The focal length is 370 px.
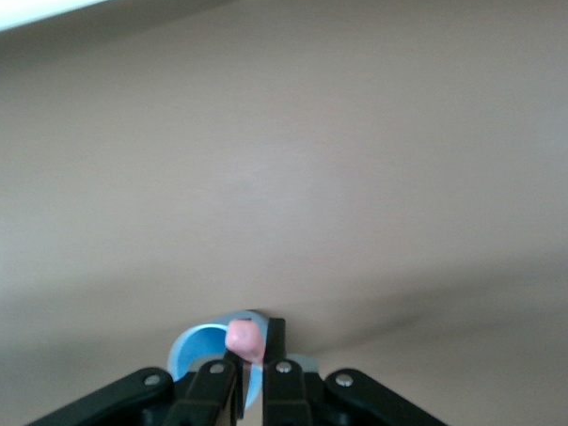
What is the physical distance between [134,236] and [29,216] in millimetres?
155

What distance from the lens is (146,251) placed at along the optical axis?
44.1 cm

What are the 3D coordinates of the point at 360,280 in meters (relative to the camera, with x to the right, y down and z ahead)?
(0.082, 0.073, 0.392)

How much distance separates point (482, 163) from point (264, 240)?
245 millimetres

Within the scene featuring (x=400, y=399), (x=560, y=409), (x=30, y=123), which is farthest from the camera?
(x=30, y=123)

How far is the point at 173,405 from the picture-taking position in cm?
9.4

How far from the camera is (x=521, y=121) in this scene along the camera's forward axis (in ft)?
1.200

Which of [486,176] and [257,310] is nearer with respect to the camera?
[486,176]

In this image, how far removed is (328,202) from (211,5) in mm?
278

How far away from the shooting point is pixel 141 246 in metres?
0.442

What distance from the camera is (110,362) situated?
44.6cm

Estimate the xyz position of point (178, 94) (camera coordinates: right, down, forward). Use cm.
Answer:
(-12.8, -14.4, 43.8)

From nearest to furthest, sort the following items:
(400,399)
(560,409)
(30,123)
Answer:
(400,399)
(560,409)
(30,123)

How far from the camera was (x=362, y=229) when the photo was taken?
39.3 cm

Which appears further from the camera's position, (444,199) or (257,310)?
(257,310)

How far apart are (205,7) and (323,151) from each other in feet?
0.758

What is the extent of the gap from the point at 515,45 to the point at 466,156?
0.407ft

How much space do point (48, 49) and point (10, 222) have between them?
234 mm

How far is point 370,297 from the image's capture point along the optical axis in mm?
389

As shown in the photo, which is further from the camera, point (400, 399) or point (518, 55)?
point (518, 55)

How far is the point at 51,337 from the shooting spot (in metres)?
0.463

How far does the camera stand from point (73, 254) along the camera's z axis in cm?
46.0

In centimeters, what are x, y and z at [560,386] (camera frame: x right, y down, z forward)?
(27.0, 16.9, 35.3)
